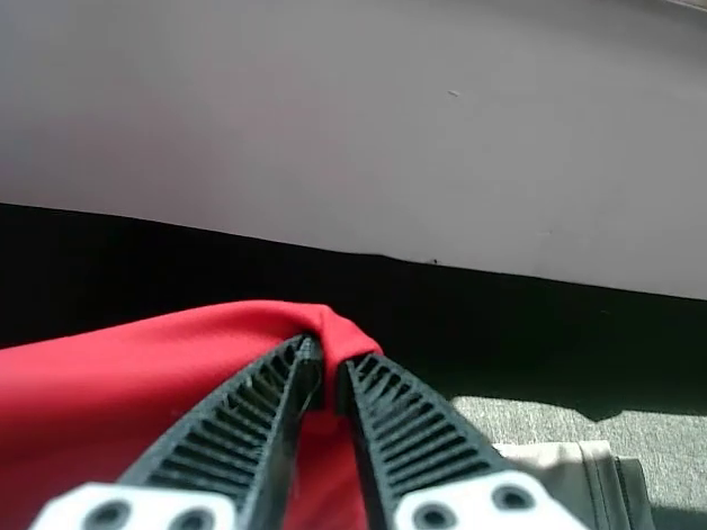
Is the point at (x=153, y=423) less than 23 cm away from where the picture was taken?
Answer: yes
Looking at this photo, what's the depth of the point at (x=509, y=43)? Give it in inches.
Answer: The point at (x=509, y=43) sits about 11.8 in away.
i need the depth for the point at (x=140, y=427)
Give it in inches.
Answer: That's 5.6 in.
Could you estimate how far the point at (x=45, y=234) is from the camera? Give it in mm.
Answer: The camera is 378 mm from the point at (x=45, y=234).
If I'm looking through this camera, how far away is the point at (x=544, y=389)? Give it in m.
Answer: Around 0.371 m.
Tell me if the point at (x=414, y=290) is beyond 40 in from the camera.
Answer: no
